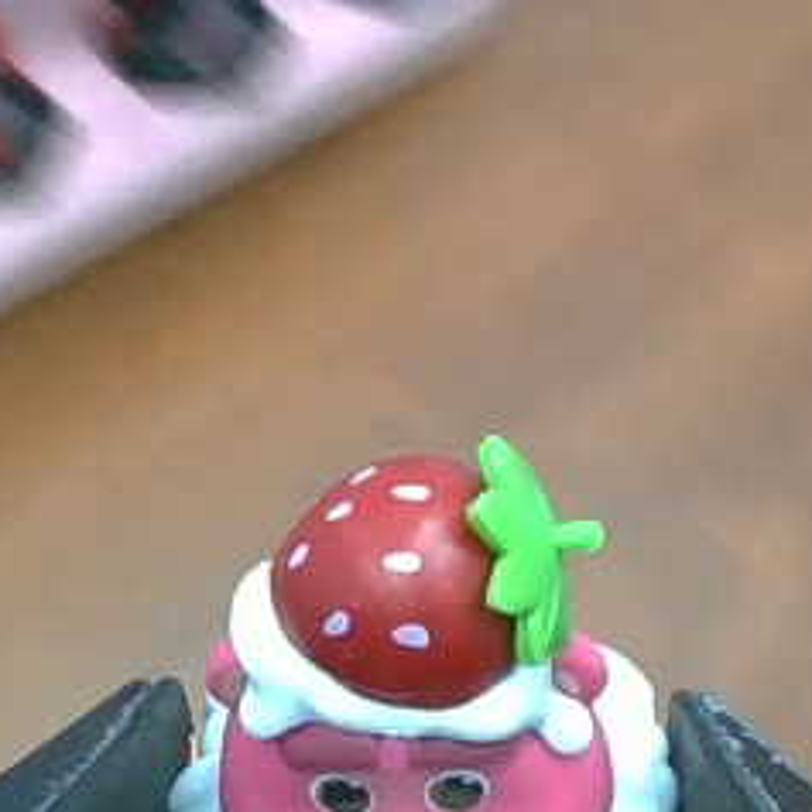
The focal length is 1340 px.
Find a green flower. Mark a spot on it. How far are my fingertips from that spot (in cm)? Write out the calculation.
Where the fingertips would meet: at (427, 725), depth ≈ 14.8 cm
Green flower: at (529, 587), depth ≈ 10.3 cm
Ahead = object depth − fingertip depth = 10.3 − 14.8 = -4.5 cm
Right of the fingertips ≈ 1.0 cm
Down from the fingertips ≈ -1.8 cm
Straight-line distance = √(ahead² + right² + down²) = √((-4.5)² + 1.0² + (-1.8)²) = 4.9 cm
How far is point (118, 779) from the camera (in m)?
0.12
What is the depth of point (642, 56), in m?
0.49
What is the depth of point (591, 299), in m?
0.43
